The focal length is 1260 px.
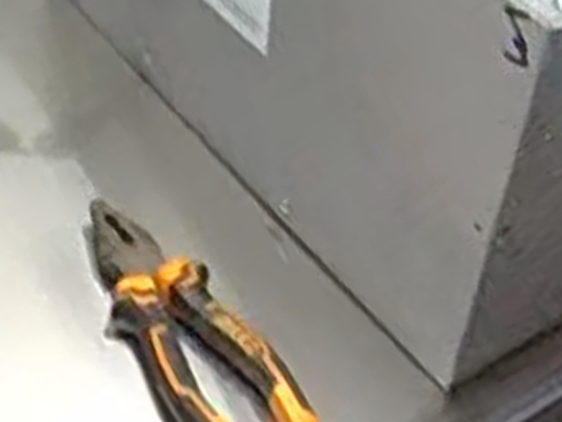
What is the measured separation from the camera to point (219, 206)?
2.383 ft

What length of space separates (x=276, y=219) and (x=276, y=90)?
0.258 ft

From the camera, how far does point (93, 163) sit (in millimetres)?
863

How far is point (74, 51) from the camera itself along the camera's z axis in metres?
0.80

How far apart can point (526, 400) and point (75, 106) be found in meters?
0.37

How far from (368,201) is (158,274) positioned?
0.351 ft

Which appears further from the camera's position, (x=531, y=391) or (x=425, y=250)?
(x=531, y=391)

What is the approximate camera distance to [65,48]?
80.5 cm

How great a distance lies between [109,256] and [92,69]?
195 millimetres

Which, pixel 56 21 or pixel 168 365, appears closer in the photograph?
pixel 168 365

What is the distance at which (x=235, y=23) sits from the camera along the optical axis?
62.1cm

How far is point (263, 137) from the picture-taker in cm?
65.6

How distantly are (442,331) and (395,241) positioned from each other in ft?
0.16

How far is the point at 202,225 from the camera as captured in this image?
2.472 ft

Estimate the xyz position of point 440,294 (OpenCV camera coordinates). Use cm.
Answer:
(7.3, 3.8, 58.0)

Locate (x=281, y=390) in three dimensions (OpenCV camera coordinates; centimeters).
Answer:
(0.0, 8.0, 56.7)

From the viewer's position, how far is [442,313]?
58.2 cm

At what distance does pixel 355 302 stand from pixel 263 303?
10.2 cm

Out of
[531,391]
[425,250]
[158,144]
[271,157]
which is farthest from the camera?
[531,391]

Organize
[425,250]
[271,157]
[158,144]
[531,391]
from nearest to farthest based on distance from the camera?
[425,250] → [271,157] → [158,144] → [531,391]

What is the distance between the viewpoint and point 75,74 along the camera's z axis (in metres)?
0.81

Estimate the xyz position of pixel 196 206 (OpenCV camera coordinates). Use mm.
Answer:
(-51, -3, 748)

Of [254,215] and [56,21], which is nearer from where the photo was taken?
[254,215]
